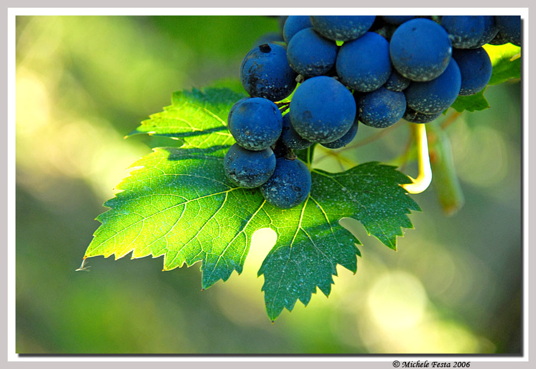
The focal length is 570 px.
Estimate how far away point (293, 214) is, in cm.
15.9
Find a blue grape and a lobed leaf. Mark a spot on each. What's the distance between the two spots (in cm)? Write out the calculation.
Blue grape: at (322, 109), depth ≈ 12.7 cm
Lobed leaf: at (230, 214), depth ≈ 15.6 cm
Difference in the image plane ≈ 3.4 cm
Depth difference = 15.6 − 12.7 = 2.9 cm
Straight-line distance = √(difference in the image plane² + depth difference²) = √(3.4² + 2.9²) = 4.5 cm
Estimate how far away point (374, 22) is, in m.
0.132
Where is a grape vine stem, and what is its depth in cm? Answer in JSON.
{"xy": [421, 162], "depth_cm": 16.5}
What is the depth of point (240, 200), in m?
0.158
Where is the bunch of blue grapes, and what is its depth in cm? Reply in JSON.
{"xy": [350, 87], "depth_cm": 13.1}
